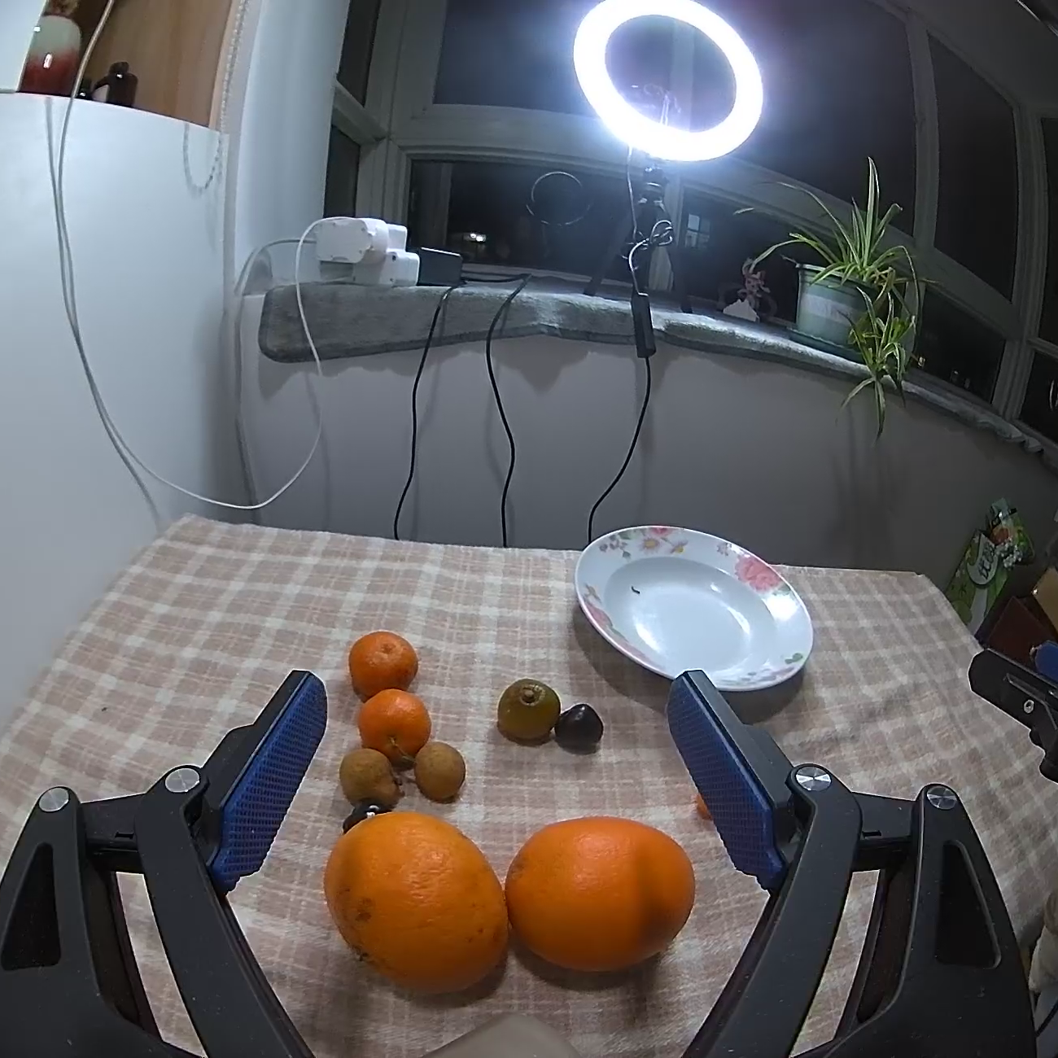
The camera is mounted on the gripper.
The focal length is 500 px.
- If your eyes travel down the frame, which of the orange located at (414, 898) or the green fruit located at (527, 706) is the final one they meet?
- The orange.
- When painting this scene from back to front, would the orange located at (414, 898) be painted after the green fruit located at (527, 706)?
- Yes.
